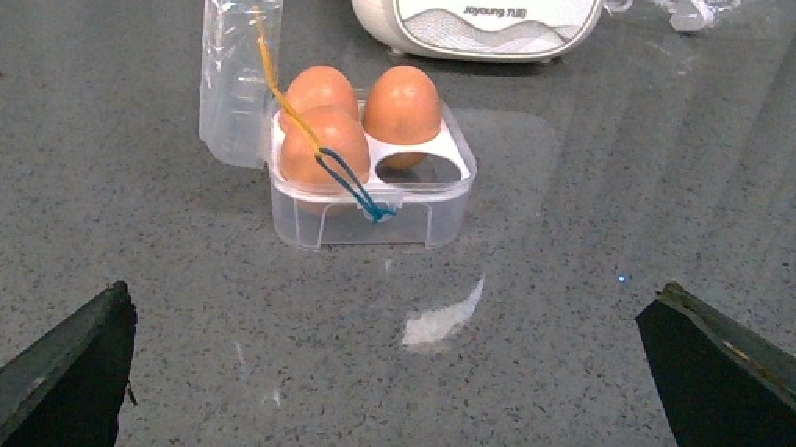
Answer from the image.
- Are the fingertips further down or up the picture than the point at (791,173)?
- down
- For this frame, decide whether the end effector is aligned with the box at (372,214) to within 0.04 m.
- no
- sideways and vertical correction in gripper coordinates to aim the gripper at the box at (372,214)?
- right by 0.009 m; down by 0.084 m
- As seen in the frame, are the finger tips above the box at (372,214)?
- no
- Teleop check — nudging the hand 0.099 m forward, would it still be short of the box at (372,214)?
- yes
